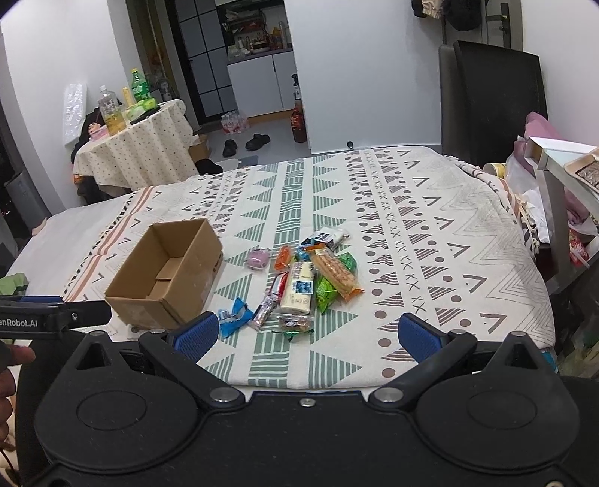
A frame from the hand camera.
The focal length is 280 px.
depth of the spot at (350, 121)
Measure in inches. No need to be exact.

I'd say 65 in.

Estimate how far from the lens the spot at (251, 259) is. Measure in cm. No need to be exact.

Depth: 52 cm.

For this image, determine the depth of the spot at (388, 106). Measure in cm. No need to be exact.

About 156 cm.

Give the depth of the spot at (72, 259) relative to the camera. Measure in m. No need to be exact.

About 0.69 m from the camera.

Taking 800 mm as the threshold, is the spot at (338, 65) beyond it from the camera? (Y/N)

Y

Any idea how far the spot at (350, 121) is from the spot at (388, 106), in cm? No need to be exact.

Best guess: 27 cm.

